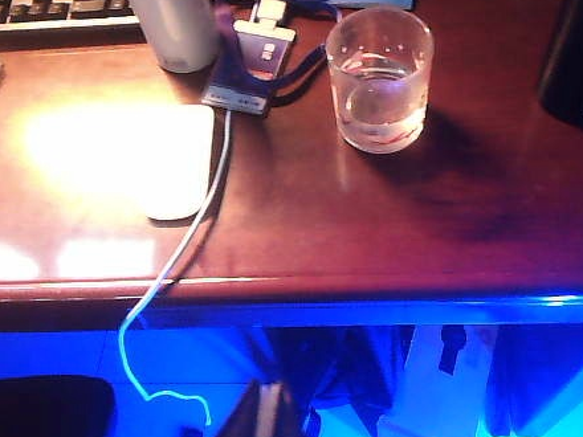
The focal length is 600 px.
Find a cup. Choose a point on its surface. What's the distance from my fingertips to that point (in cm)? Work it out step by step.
Where the fingertips would meet: pixel (267, 392), depth ≈ 9.5 cm
Cup: pixel (378, 47), depth ≈ 48.7 cm
Forward = object depth − fingertip depth = 48.7 − 9.5 = 39.2 cm
Right of the fingertips ≈ 5.1 cm
Down from the fingertips ≈ -12.3 cm
Distance = √(forward² + right² + down²) = √(39.2² + 5.1² + (-12.3)²) = 41.4 cm
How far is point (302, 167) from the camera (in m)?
0.49
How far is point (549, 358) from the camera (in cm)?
86.0
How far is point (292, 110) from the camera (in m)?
0.53
